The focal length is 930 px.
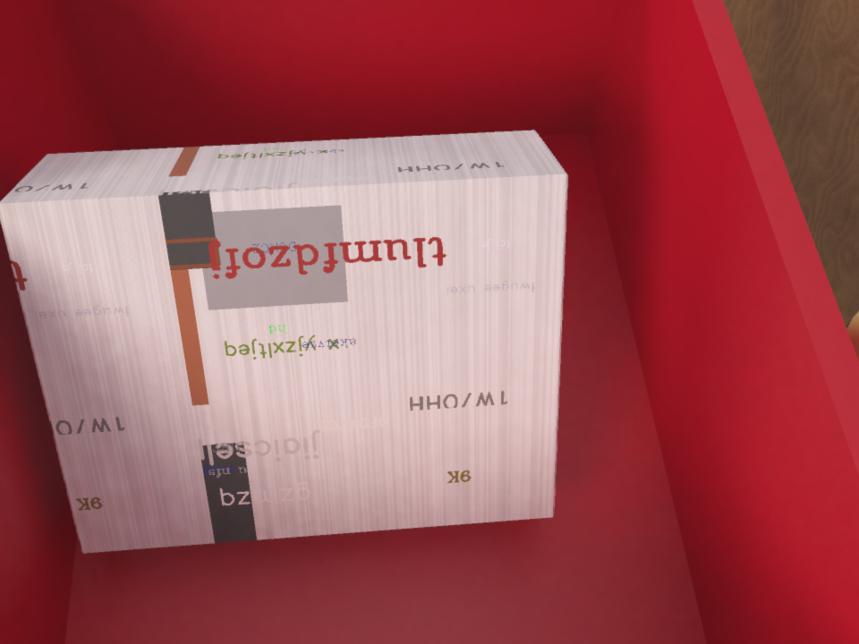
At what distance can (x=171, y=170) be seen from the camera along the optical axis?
0.350 metres

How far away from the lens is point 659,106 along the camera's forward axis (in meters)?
0.423

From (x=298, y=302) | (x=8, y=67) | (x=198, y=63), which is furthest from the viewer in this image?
(x=198, y=63)

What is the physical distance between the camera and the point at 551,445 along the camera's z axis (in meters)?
0.384

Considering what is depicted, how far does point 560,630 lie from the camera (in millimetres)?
407

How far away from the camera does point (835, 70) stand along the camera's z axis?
835mm

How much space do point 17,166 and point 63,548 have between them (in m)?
0.164

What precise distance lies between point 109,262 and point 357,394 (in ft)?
0.342

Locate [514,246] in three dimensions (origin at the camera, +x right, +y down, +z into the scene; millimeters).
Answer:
(31, -28, 344)

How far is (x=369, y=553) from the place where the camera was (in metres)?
0.423

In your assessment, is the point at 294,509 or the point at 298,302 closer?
the point at 298,302

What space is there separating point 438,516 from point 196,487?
10.1 centimetres

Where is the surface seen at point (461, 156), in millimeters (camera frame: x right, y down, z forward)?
(12, -63, 355)

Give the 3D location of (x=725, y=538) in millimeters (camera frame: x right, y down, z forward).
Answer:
(119, 87, 376)

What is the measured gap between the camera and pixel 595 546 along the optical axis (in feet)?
1.402

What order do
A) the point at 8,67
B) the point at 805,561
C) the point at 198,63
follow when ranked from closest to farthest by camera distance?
the point at 805,561 → the point at 8,67 → the point at 198,63

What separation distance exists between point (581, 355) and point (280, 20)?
0.750 feet

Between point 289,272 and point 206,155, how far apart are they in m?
0.065

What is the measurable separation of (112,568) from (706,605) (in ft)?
0.858

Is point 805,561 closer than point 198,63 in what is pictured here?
Yes

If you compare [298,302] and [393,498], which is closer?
[298,302]

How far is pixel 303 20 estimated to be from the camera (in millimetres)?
472

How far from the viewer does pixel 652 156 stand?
0.438 meters
